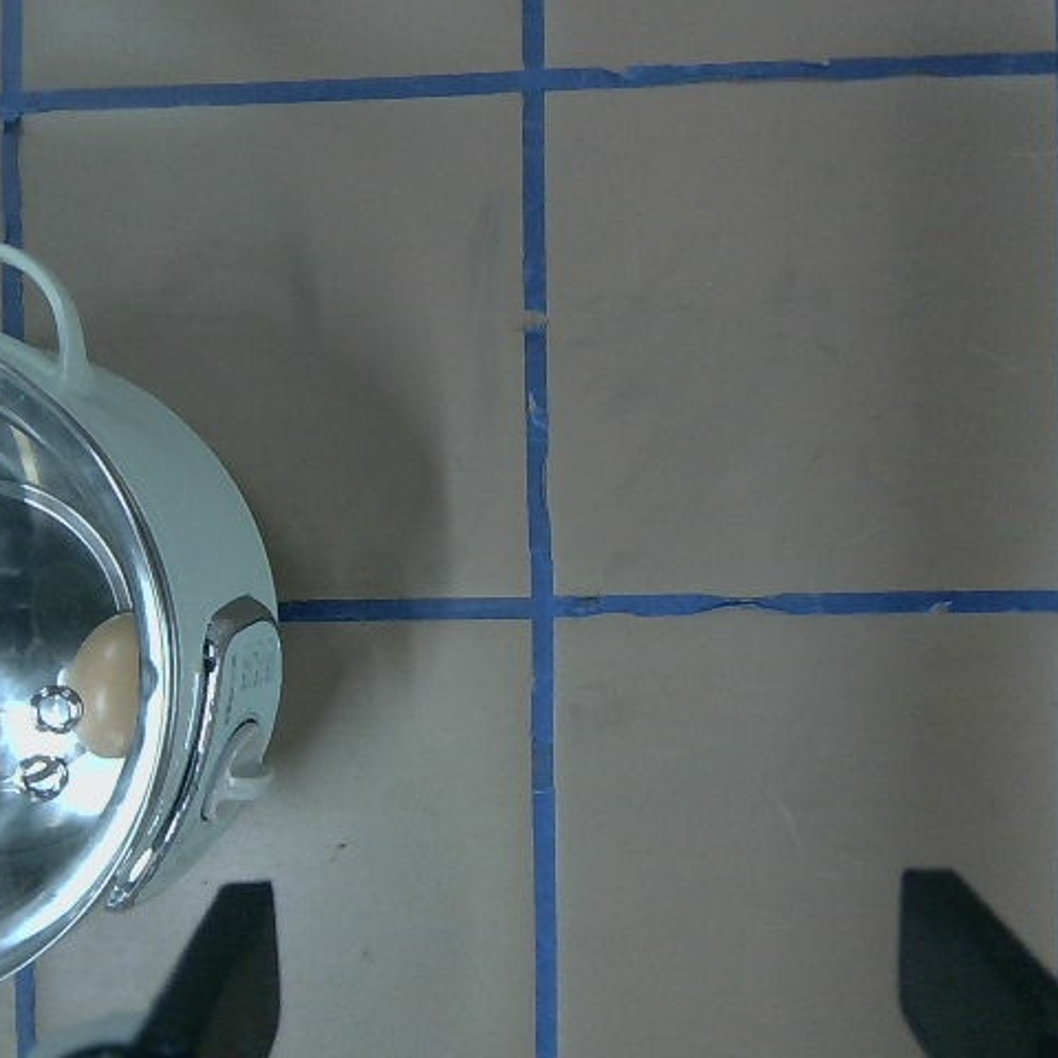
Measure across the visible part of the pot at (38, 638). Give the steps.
Real size ≈ 23.4 cm
Edge pixels: (37, 263), (37, 955)
Size in the image = 955 − 263 = 692 px
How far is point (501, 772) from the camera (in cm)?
46.4
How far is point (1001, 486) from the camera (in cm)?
44.9
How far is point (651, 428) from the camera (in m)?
0.457
